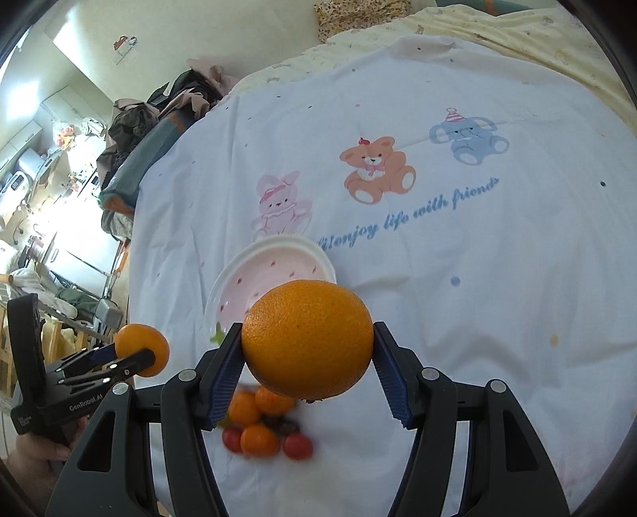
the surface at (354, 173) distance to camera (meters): 0.345
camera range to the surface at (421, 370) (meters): 0.074
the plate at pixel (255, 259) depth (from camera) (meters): 0.352
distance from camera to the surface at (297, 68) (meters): 0.693
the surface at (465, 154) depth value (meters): 0.267
